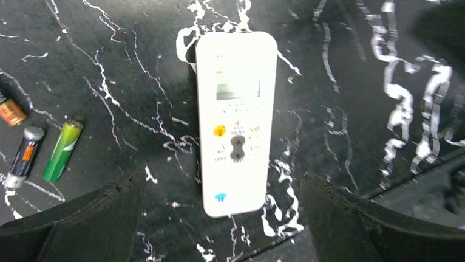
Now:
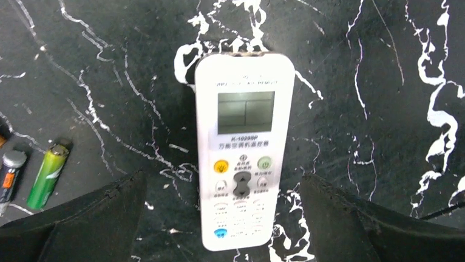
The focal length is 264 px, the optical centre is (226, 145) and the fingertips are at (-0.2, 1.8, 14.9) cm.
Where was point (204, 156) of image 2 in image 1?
[204, 122]
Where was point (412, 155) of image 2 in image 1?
[378, 125]
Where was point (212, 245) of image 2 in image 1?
[213, 211]
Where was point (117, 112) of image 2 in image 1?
[127, 88]
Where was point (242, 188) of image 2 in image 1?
[238, 150]
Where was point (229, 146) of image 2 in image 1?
[226, 112]
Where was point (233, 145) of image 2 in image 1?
[229, 111]
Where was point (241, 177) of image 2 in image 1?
[237, 140]
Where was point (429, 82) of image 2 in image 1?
[384, 59]
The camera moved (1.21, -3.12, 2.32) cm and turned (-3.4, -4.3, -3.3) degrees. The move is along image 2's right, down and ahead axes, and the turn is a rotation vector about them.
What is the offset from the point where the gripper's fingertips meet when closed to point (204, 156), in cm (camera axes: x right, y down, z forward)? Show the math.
In image 1: (204, 122)
Lens distortion: small
With the camera's turn undone = (204, 122) rotated by (3.4, 4.3, 3.3) degrees = (226, 106)
Disparity in y = 106 - 156 = -50 px
Pixels from centre = 106 - 145 = -39 px
Depth = (focal length · move down - pixels from centre · move ahead) / disparity = (264 · (-3.12) - (-39) · 2.32) / (-50) = (-823.68 - (-90.48)) / (-50) = -733.2 / (-50) = 14.7 cm
Right of the camera = (x - centre x) · depth / focal length = (204 - 226) · 14.7 / 264 = -1.2 cm
Down from the camera = (y - centre y) · depth / focal length = (156 - 145) · 14.7 / 264 = 0.6 cm
Offset = (right, down, depth) - fingertips = (-1.2, 0.6, 14.7) - (-0.2, 1.8, 14.9) = (-1.0, -1.2, -0.2) cm
Between the fingers? maybe
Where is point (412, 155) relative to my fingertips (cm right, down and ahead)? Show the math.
In image 1: (378, 125)
Lens distortion: small
With the camera's turn undone = (378, 125) rotated by (3.4, 4.3, 3.3) degrees = (408, 118)
Disparity in y = 118 - 155 = -37 px
Pixels from centre = 118 - 145 = -27 px
Depth = (focal length · move down - pixels from centre · move ahead) / disparity = (264 · (-3.12) - (-27) · 2.32) / (-37) = (-823.68 - (-62.64)) / (-37) = -761.04 / (-37) = 20.6 cm
Right of the camera ≈ 14.7 cm
Down from the camera ≈ 0.8 cm
Offset = (right, down, depth) - fingertips = (14.7, 0.8, 20.6) - (-0.2, 1.8, 14.9) = (14.9, -1.0, 5.7) cm
Between the fingers? no
